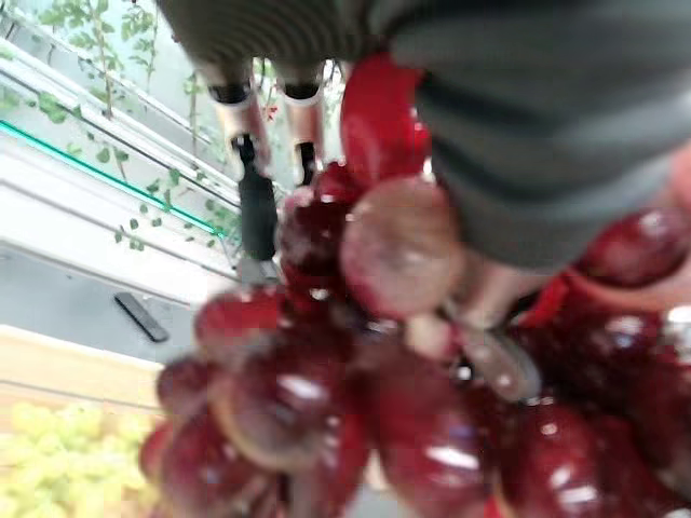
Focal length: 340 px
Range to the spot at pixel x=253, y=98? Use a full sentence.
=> The estimated depth of the spot at pixel x=253, y=98 from the camera is 119 millimetres.
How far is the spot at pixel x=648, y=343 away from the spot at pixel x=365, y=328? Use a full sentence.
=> Between the spot at pixel x=648, y=343 and the spot at pixel x=365, y=328, the distance is 65 millimetres.
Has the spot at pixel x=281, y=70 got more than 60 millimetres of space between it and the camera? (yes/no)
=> Yes
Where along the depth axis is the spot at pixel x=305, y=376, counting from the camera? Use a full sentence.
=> Seen from the camera, the spot at pixel x=305, y=376 lies at a depth of 70 millimetres.
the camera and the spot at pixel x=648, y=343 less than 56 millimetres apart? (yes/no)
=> No
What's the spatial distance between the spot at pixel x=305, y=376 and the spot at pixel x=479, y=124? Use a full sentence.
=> A string stretched from the spot at pixel x=305, y=376 to the spot at pixel x=479, y=124 would measure 57 millimetres.
